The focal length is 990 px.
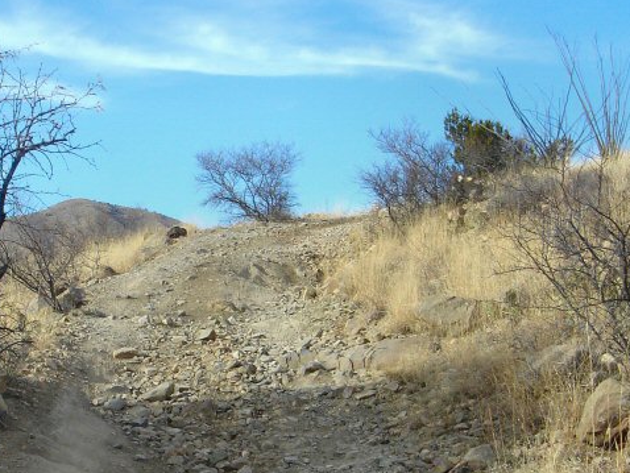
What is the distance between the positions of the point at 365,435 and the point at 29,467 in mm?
2719

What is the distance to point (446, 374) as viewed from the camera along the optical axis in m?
8.50

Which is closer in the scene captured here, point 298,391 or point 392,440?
point 392,440

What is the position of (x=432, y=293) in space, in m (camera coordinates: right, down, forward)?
(1.24, 0.61, 10.76)

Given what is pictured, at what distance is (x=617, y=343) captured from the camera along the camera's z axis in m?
7.54

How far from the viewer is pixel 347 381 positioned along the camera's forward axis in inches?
367

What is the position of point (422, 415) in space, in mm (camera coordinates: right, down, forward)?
(858, 1449, 8084)

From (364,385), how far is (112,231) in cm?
2050

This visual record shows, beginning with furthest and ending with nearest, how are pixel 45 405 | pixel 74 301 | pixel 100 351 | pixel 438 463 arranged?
pixel 74 301, pixel 100 351, pixel 45 405, pixel 438 463

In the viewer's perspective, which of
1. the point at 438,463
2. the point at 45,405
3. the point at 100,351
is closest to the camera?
the point at 438,463

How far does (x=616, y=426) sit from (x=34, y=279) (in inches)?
364

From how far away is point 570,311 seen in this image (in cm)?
852

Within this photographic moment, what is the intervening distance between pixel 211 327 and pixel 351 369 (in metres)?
2.58

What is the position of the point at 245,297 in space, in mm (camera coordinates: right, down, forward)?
(-902, 790, 12883)

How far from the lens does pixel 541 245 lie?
10240mm

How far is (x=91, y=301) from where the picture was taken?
13.2 m

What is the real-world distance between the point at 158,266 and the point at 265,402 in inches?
233

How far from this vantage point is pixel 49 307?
12.6m

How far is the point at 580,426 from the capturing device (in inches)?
263

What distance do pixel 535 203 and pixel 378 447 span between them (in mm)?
3195

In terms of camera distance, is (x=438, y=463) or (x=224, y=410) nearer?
(x=438, y=463)

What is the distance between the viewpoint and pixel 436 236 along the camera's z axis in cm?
1312

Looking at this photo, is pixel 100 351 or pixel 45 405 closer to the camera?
pixel 45 405
